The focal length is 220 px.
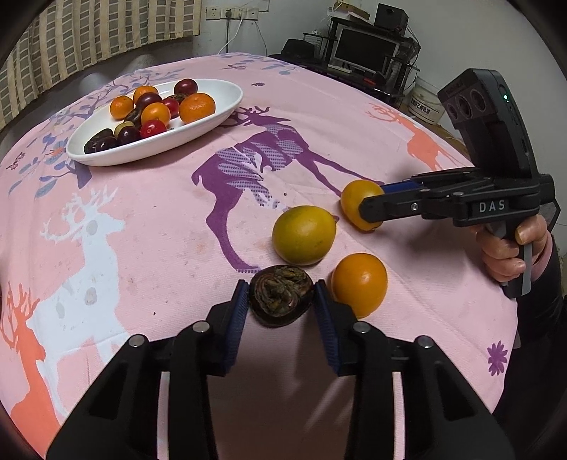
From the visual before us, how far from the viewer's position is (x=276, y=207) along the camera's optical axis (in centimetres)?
17.5

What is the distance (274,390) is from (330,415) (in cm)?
3.6

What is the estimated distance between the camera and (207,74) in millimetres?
403

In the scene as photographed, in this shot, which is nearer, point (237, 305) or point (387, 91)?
point (237, 305)

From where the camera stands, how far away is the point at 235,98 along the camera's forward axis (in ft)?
0.804

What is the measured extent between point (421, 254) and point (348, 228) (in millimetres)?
72

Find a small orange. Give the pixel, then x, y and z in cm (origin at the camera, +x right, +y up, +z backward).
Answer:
[360,283], at (4.2, -2.7, -10.7)

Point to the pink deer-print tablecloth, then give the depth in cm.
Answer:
(149, 219), 15.1 cm

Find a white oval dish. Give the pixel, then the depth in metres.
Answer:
[220, 117], 0.197 metres

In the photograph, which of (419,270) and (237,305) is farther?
(419,270)

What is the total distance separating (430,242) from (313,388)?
0.161 m

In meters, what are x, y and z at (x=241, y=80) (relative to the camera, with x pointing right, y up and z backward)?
(-0.084, 0.327, -0.377)

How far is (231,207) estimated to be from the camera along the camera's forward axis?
0.168m

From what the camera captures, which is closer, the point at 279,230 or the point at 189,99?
the point at 279,230

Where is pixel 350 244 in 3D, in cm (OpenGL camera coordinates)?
(5.3, -0.9, -15.9)

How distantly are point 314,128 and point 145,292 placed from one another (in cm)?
26.1

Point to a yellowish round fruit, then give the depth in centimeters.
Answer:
[304,235], 12.3 centimeters

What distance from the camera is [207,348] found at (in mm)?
67

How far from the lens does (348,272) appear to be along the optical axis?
112 millimetres

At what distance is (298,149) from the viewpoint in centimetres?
22.5

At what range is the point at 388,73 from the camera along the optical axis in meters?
0.895

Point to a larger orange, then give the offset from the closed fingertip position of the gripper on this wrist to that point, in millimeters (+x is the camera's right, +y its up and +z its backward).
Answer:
(358,198), offset (58, 60, -22)
